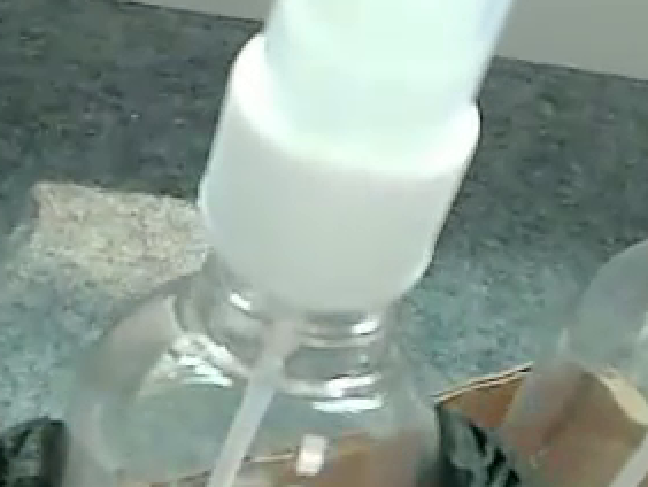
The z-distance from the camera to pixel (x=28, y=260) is 24 cm.
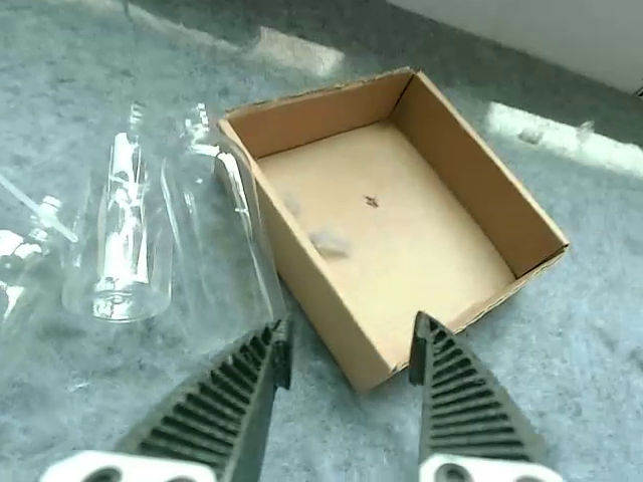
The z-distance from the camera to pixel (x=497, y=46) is 45 cm.
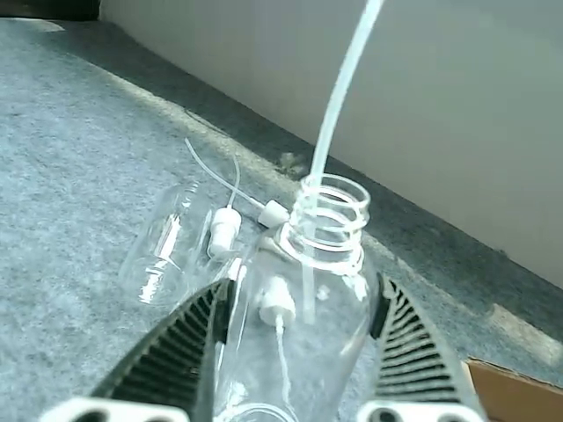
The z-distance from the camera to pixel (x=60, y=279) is 24 cm.
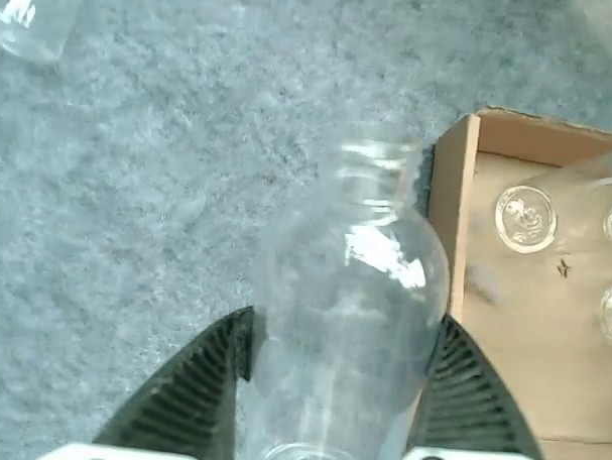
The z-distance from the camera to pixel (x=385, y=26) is 25 cm.
